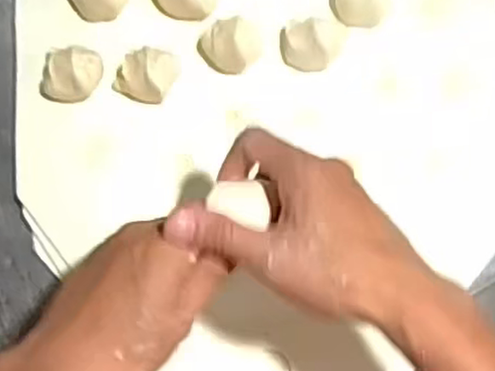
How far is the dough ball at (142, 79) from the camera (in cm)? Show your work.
Endpoints: (160, 48), (133, 101)
Real size ≈ 4.6 cm
Size in the image = √((160 - 133)² + (101 - 48)²) = 59 px
Focal length ≈ 660 px
Depth = focal length · real size / size in the image = 660 · 4.6 / 59 = 51.5 cm
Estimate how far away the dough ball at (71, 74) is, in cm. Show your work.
Endpoints: (42, 74), (103, 74)
Real size ≈ 4.7 cm
Size in the image = 103 - 42 = 61 px
Depth = focal length · real size / size in the image = 660 · 4.7 / 61 = 50.9 cm
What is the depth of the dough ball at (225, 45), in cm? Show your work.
Endpoints: (197, 45), (260, 45)
Real size ≈ 5.0 cm
Size in the image = 260 - 197 = 63 px
Depth = focal length · real size / size in the image = 660 · 5.0 / 63 = 52.4 cm
